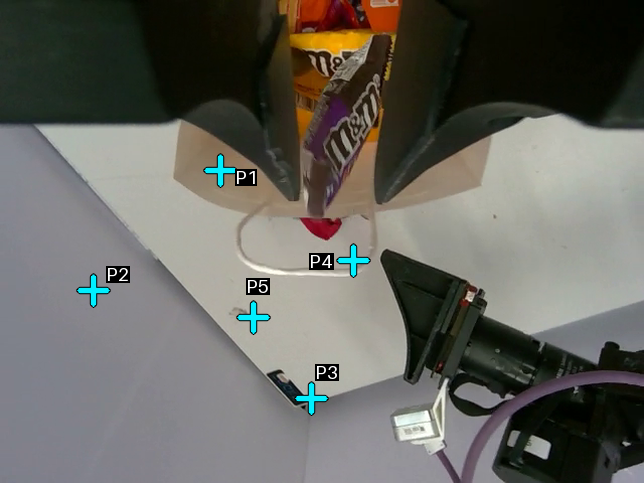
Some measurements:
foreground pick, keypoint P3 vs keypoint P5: Keypoint P5
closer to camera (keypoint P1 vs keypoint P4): Keypoint P1
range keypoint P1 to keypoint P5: 0.439 m
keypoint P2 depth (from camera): 0.523 m
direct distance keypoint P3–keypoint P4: 0.355 m
